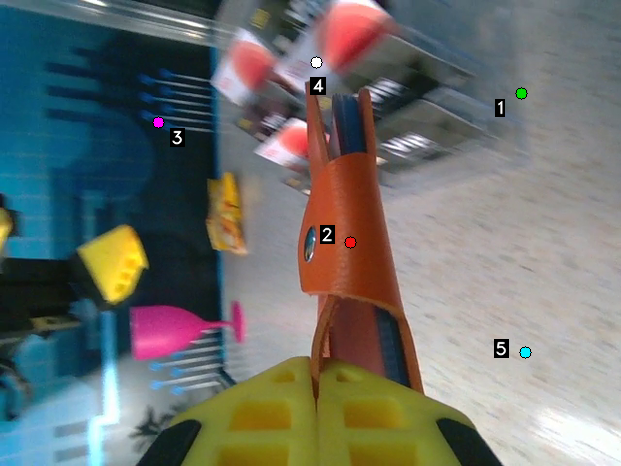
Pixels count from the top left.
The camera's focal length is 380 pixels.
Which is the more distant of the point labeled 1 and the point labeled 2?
The point labeled 1 is more distant.

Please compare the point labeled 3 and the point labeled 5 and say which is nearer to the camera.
The point labeled 5 is the nearer one.

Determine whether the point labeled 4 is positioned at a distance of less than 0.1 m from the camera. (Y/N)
N

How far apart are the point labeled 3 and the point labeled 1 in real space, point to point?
0.735 m or so.

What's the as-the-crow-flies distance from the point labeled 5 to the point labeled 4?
My estimate is 0.195 m.

